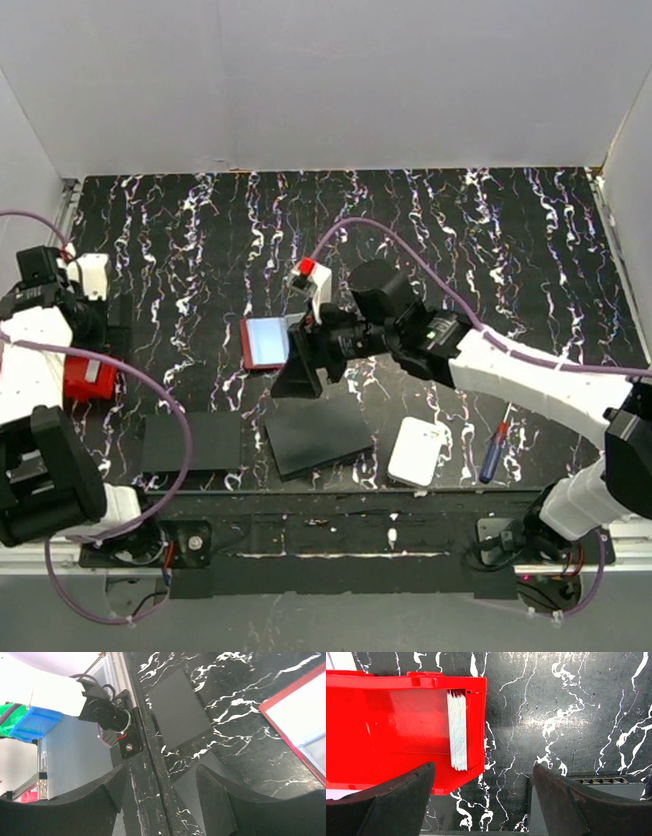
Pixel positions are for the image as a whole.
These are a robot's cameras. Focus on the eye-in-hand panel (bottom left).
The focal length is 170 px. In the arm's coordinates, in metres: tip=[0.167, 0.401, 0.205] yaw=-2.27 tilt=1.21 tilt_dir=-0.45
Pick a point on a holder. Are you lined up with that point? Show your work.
Holder: at (304, 717)
Going straight down, the gripper lands at: (217, 778)
Offset right in the picture: about 0.136 m
Offset up in the picture: about 0.081 m
Picture right, in the arm's axes = (cos(yaw), sin(yaw)) = (cos(-2.27), sin(-2.27)) = (-0.644, -0.765)
Picture up, in the arm's axes = (-sin(yaw), cos(yaw)) = (0.765, -0.644)
Move = offset right * picture right + offset up * picture up = 0.136 * (-0.644, -0.765) + 0.081 * (0.765, -0.644) = (-0.026, -0.156) m
Target = tip + move = (0.167, 0.401) + (-0.026, -0.156) = (0.141, 0.245) m
Distance to move = sqrt((-0.026)^2 + (-0.156)^2) = 0.158 m
Lined up (within 0.02 m)? 0.158 >= 0.02, so no
